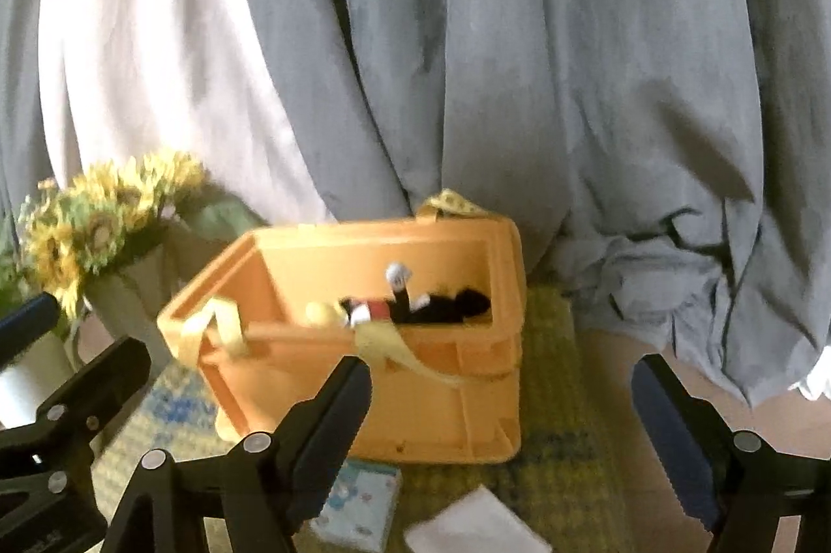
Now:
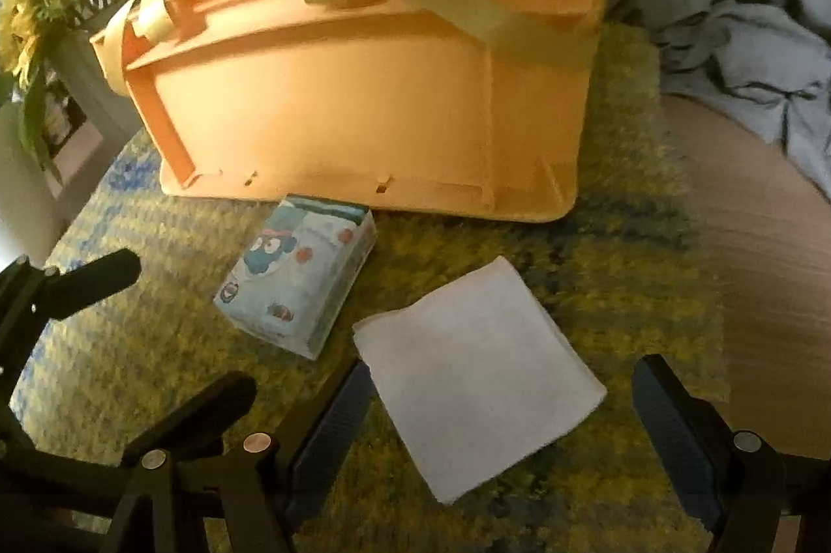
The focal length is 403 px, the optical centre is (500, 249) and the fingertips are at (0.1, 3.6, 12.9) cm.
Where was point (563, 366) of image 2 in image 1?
[527, 539]
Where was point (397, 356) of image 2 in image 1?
[433, 547]
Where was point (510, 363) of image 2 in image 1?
[497, 542]
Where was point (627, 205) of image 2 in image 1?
[555, 436]
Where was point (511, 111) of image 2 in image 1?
[477, 410]
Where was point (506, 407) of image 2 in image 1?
out of view
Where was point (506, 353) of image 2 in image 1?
[494, 538]
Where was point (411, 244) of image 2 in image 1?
[425, 482]
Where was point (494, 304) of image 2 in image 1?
[482, 513]
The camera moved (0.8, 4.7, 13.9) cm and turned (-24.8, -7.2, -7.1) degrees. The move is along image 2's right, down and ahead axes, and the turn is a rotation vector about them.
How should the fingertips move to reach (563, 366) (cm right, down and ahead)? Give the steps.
Same point in image 1: (527, 539)
Lens distortion: too large to triangulate
Depth ≈ 14.8 cm
Right of the camera ≈ 2.4 cm
Down from the camera ≈ 4.5 cm
From the fingertips = (right, down, depth) − fingertips = (2.4, 4.5, 14.8) − (0.1, 3.6, 12.9) = (2.3, 0.9, 1.9) cm
Between the fingers? no
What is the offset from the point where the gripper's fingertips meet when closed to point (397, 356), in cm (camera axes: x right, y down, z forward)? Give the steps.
Same point in image 1: (433, 547)
Lens distortion: too large to triangulate
Depth ≈ 15.0 cm
Right of the camera ≈ -4.0 cm
Down from the camera ≈ 4.2 cm
From the fingertips = (right, down, depth) − fingertips = (-4.0, 4.2, 15.0) − (0.1, 3.6, 12.9) = (-4.1, 0.6, 2.1) cm
Between the fingers? no
